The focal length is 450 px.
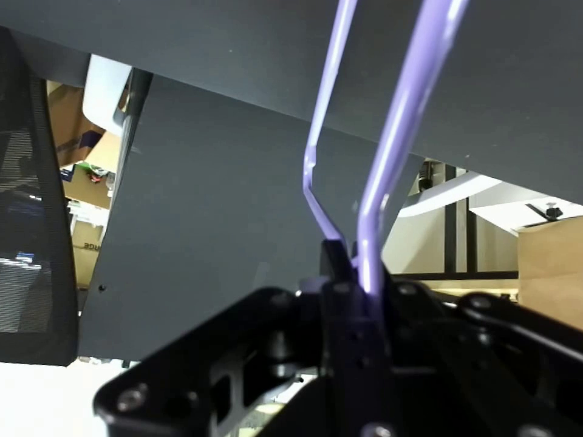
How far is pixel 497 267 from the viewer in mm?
1697

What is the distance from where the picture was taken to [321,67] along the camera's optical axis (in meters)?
0.282

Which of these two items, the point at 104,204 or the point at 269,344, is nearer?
the point at 269,344

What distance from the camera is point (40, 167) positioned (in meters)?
0.577

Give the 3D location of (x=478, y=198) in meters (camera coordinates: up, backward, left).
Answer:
(0.048, -1.088, -0.445)

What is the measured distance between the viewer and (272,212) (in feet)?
2.176

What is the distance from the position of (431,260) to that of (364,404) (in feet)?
6.992

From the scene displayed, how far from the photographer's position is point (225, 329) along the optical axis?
0.106 m

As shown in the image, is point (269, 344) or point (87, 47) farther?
point (87, 47)

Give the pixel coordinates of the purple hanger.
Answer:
(402,124)

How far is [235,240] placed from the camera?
65.6 cm

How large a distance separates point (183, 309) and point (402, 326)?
588 mm

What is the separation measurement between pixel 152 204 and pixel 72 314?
0.189 m

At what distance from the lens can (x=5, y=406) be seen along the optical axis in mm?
3149

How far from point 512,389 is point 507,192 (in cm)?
106.1

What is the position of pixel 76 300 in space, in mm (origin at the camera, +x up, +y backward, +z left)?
(-115, -605, 299)

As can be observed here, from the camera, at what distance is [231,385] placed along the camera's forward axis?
0.102 meters

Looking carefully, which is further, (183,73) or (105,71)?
(105,71)
